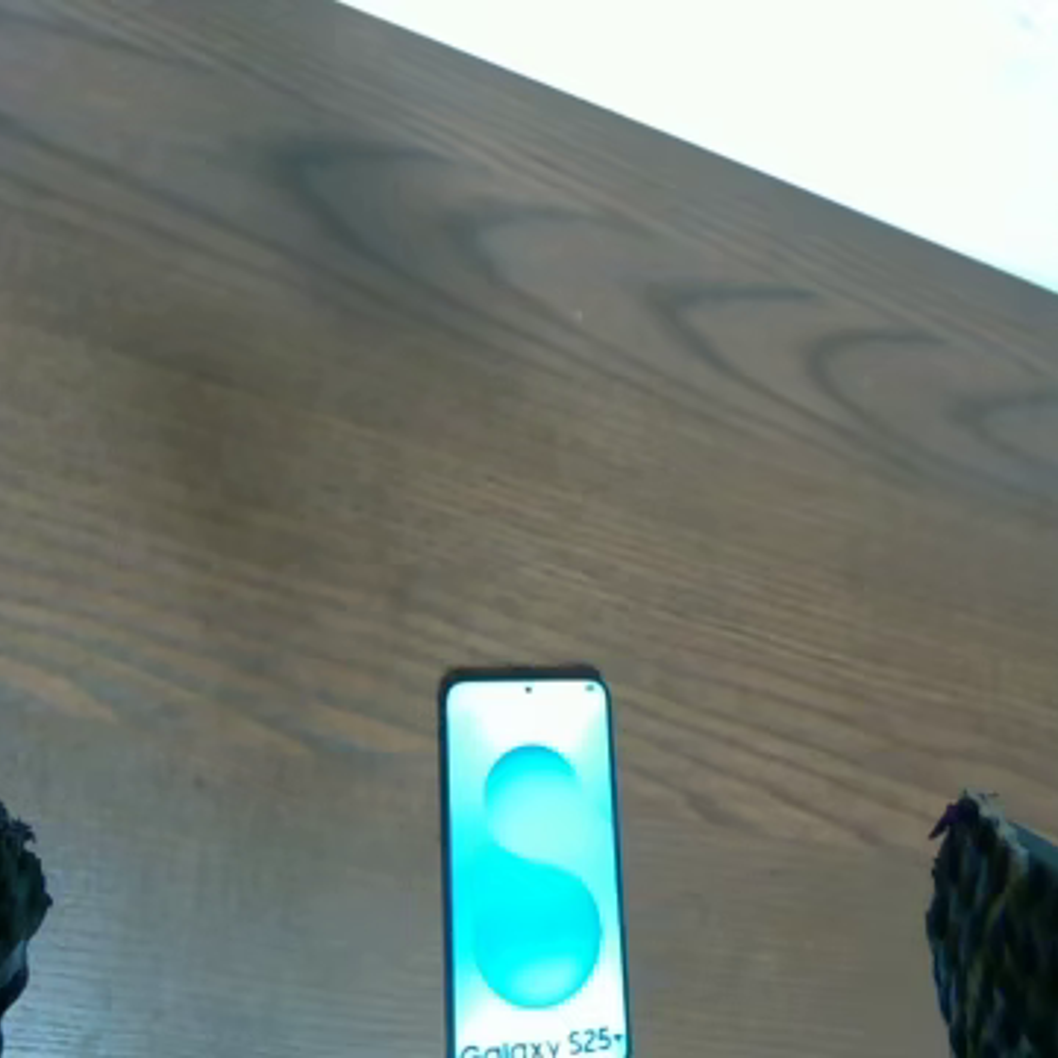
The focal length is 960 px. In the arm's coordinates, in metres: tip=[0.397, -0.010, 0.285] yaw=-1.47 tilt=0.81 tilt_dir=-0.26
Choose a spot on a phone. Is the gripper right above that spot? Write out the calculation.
Phone: at (530, 768)
Where the gripper would land: (217, 828)
Gap right in the picture ~ 0.122 m
Gap up in the picture ~ 0.025 m
Picture right, in the arm's axes = (cos(yaw), sin(yaw)) = (cos(-1.47), sin(-1.47)) = (0.101, -0.995)
Picture up, in the arm's axes = (-sin(yaw), cos(yaw)) = (0.995, 0.101)
Move = gap right * picture right + gap up * picture up = 0.122 * (0.101, -0.995) + 0.025 * (0.995, 0.101) = (0.037, -0.119) m
Goal = tip + move = (0.397, -0.010) + (0.037, -0.119) = (0.434, -0.129) m
Distance to move = sqrt(0.037**2 + (-0.119)**2) = 0.125 m
Lined up (within 0.02 m)? 0.125 >= 0.02, so no
